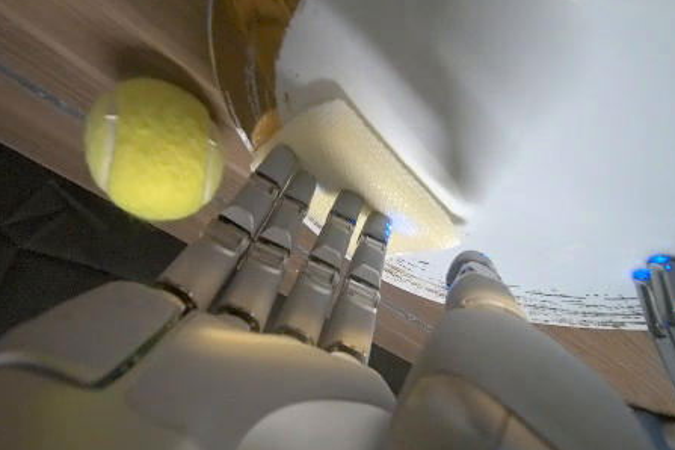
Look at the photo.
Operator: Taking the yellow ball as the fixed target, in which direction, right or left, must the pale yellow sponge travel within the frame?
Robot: left
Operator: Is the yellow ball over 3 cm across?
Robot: Yes.
